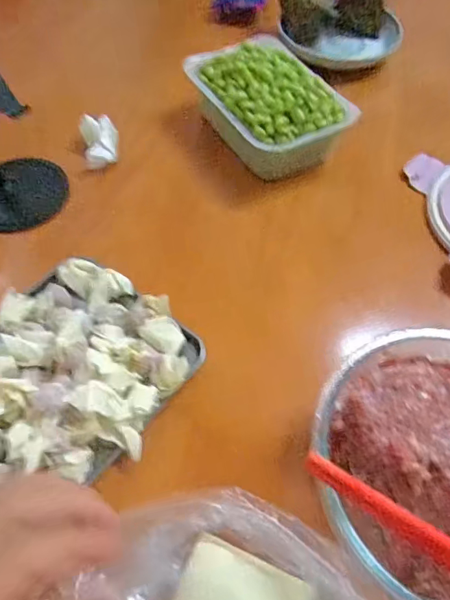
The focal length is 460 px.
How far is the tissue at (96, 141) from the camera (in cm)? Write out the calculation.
Opposite edges: (98, 116), (98, 168)
Actual span: about 5.4 cm
Span in pixels = 168 - 116 = 52 px
Distance from the camera = focal length * actual span / span in pixels = 460 * 5.4 / 52 = 47.8 cm
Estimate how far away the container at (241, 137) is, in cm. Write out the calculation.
Opposite edges: (190, 55), (318, 164)
Actual span: about 17.0 cm
Span in pixels = sqrt((318 - 190)^2 + (164 - 55)^2) = 168 px
Distance from the camera = focal length * actual span / span in pixels = 460 * 17.0 / 168 = 46.5 cm
